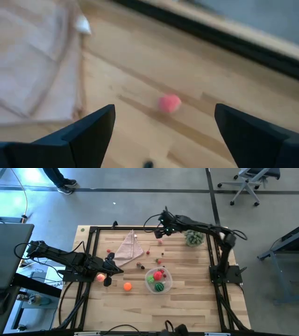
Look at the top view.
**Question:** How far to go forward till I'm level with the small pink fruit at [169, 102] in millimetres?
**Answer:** 108 millimeters

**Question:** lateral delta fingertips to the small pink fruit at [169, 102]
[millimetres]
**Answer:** right 14 millimeters

